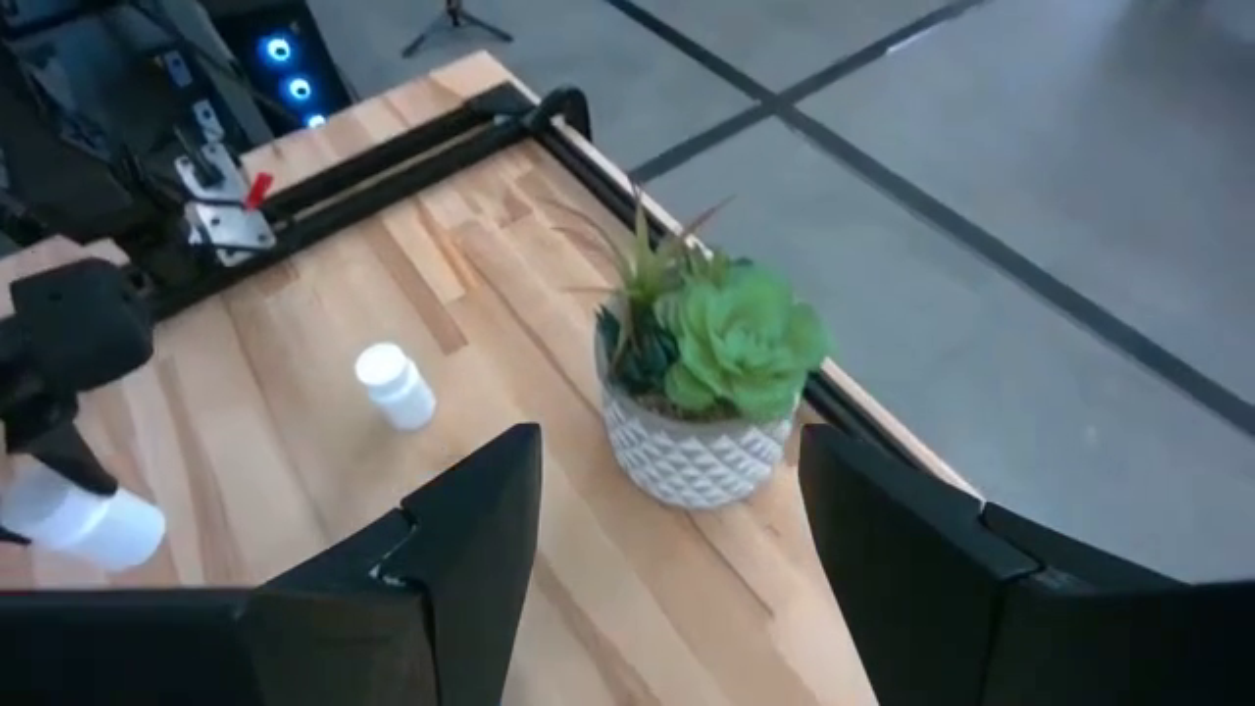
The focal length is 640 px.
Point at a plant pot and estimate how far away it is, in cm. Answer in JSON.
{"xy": [699, 463], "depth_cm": 38.6}
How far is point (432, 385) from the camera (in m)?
0.53
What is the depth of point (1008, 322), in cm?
153.6
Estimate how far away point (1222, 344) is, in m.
1.46
